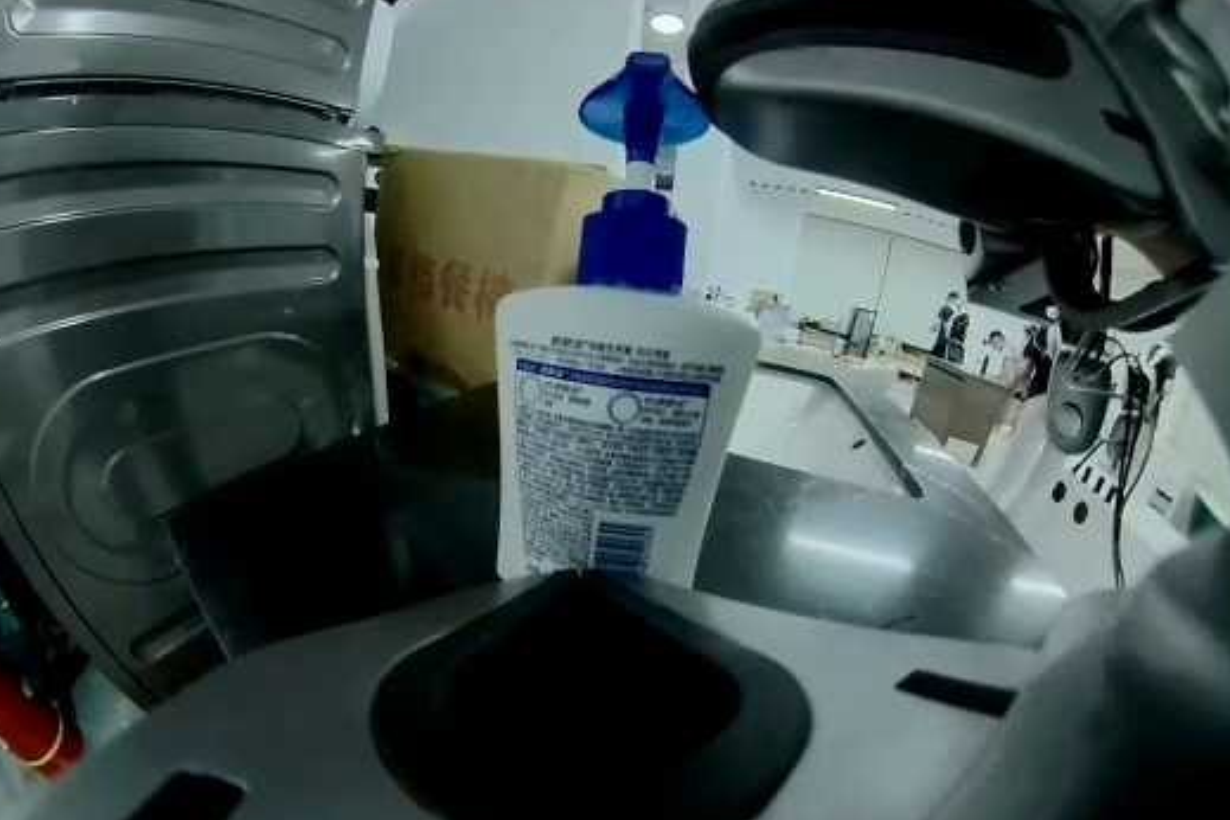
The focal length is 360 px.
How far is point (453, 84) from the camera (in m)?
1.089
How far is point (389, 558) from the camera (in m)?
0.149
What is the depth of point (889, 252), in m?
4.198
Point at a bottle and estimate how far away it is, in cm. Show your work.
Position in the image: (624, 382)
Opposite edges: (499, 312), (750, 322)
Size in the image = √((750 - 499)² + (322 - 312)²) = 251 px
Real size ≈ 6.8 cm
Distance = focal length · real size / size in the image = 360 · 6.8 / 251 = 9.8 cm
